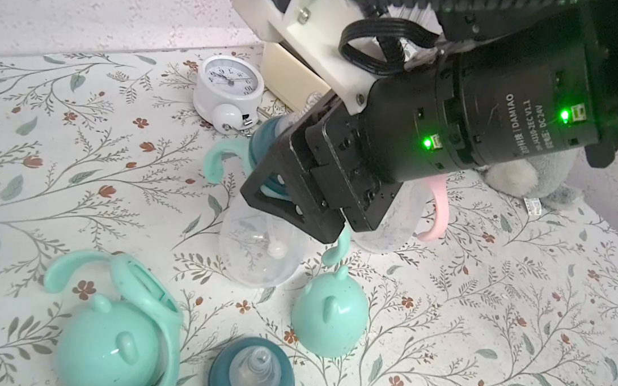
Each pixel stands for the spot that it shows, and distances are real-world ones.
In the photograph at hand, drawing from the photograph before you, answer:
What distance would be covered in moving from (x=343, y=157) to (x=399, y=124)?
0.03 m

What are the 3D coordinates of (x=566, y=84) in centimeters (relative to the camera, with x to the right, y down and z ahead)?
(9.5, -3.7, 13.9)

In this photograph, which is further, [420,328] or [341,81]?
[420,328]

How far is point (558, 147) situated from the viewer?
15.1 cm

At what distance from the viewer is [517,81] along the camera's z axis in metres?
0.15

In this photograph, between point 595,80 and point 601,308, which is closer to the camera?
point 595,80

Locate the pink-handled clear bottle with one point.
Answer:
(434,208)

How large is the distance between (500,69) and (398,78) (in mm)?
49

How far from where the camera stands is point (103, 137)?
1.408 feet

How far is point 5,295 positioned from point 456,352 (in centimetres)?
39.0

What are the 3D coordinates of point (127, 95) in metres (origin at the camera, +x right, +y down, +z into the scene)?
(-0.214, -0.105, 0.481)

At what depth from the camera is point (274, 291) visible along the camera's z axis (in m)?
0.36

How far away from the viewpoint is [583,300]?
0.46 meters

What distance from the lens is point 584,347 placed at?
1.327 feet

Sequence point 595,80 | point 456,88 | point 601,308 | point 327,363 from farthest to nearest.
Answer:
point 601,308 → point 327,363 → point 456,88 → point 595,80

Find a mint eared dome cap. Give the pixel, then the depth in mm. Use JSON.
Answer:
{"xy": [329, 315], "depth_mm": 311}

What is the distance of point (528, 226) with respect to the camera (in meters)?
0.53

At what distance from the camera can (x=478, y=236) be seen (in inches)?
19.10
